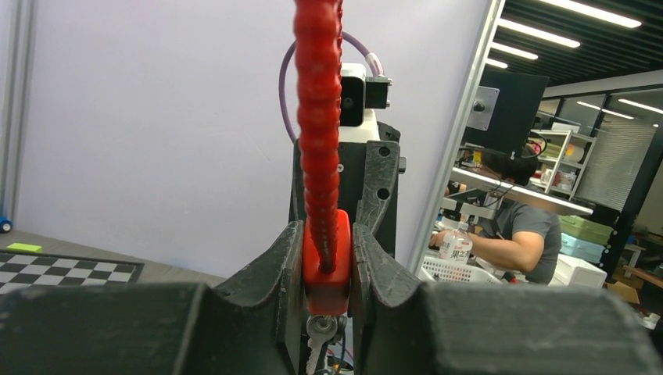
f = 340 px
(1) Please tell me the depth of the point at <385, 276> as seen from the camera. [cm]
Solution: 8.7 cm, roughly.
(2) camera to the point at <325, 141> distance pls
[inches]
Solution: It's 2.7 in away.
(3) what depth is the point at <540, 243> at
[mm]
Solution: I'd estimate 1231 mm.
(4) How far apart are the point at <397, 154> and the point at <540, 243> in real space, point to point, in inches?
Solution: Roughly 49.4 in in a straight line.
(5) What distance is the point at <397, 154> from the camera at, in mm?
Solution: 231 mm or so.
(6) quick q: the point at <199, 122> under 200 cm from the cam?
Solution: yes
